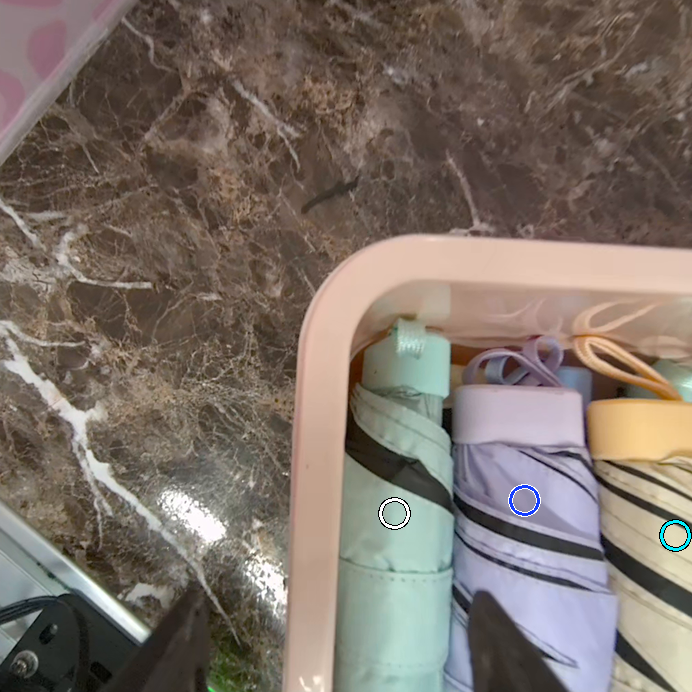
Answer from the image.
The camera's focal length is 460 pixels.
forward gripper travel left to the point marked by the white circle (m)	0.061
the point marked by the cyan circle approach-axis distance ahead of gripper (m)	0.061
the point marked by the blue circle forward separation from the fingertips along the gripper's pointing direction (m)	0.070
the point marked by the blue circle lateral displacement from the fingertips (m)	right 0.072
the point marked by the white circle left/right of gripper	right
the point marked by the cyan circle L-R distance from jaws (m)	right 0.126
